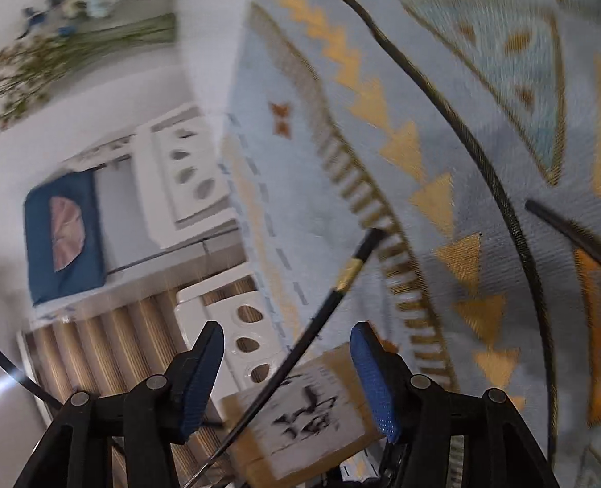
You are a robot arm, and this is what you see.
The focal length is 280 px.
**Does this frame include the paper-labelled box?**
yes

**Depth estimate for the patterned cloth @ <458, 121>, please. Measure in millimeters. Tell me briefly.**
I'd estimate 83 mm.

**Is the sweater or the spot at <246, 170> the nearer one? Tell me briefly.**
I can't see the sweater here.

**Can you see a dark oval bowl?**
no

